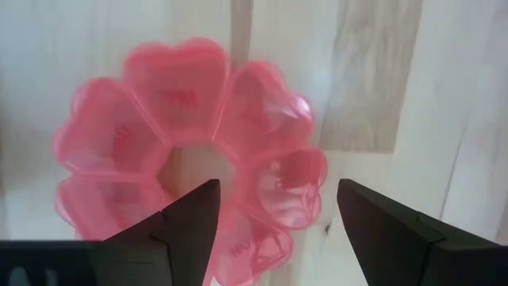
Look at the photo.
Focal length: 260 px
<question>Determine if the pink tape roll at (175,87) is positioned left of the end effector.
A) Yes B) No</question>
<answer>A</answer>
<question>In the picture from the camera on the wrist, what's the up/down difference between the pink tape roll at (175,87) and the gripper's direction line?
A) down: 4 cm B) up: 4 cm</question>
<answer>B</answer>
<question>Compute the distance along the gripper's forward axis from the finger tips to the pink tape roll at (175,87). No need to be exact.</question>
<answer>2 cm</answer>
